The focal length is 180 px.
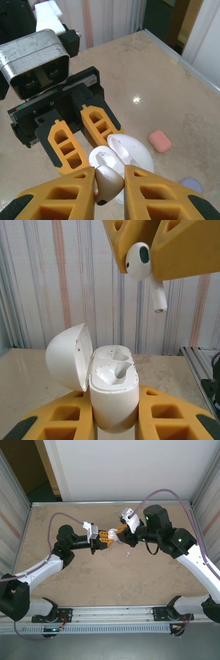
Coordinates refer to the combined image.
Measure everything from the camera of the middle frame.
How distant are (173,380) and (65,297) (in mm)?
508

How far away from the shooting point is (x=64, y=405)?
0.234 ft

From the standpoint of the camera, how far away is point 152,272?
0.075m

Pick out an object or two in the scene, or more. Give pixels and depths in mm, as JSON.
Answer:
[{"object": "stem", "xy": [158, 295], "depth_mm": 80}, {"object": "white earbud", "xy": [140, 261], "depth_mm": 72}, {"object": "white charging case", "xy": [113, 403], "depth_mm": 67}]

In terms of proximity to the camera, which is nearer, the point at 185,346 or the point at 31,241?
the point at 31,241

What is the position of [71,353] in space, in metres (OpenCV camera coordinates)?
(-0.015, 0.009, 0.071)

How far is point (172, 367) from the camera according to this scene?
623mm

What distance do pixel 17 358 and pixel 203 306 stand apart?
742 mm

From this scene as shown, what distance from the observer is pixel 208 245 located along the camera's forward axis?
0.229 ft

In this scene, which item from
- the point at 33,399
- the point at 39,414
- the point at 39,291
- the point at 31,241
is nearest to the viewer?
the point at 39,414

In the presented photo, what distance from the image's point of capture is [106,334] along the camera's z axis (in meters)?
0.772

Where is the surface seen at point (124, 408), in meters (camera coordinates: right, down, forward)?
(0.006, 0.030, 0.069)

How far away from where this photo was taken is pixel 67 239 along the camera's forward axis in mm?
643

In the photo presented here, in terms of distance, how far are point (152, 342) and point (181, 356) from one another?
0.131 meters

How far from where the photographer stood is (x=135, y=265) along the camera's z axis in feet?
0.244

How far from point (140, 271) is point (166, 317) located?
671mm

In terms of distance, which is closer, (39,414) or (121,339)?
(39,414)

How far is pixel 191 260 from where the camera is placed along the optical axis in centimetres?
7.3
